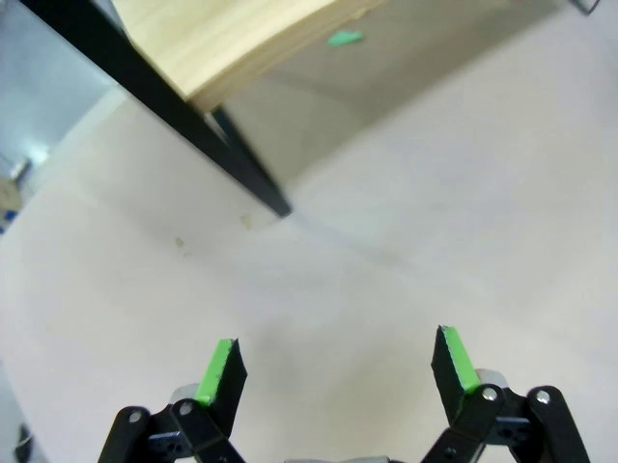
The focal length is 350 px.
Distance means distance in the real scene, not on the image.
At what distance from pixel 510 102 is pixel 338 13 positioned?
8.43 inches

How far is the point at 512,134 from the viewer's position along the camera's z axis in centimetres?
24.7

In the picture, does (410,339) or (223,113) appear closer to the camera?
(410,339)

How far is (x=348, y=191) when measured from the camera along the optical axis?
26.2 cm

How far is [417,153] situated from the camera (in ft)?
0.844

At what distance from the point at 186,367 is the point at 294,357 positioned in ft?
0.300

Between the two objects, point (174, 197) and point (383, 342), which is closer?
point (383, 342)

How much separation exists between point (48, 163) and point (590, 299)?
2.067 meters

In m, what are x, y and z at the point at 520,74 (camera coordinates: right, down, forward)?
(0.191, -0.146, 0.251)

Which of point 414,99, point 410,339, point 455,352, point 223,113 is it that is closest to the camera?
point 455,352

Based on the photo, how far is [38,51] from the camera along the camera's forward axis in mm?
1165

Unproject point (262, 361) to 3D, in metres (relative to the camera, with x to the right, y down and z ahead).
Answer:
(-0.036, 0.095, 0.254)

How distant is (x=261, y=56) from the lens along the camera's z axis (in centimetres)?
11.2

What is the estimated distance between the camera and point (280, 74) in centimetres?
28.6

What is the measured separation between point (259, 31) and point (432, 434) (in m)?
0.277

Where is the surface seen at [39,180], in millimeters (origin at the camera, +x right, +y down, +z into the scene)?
(-1433, -297, 1445)

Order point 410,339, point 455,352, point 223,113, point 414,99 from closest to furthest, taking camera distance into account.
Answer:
point 455,352 → point 410,339 → point 414,99 → point 223,113

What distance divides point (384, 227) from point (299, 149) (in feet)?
0.296

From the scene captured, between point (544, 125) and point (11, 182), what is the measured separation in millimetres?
2216

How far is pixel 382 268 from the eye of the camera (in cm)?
25.0

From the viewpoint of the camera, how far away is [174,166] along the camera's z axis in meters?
0.288

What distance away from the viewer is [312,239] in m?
0.261
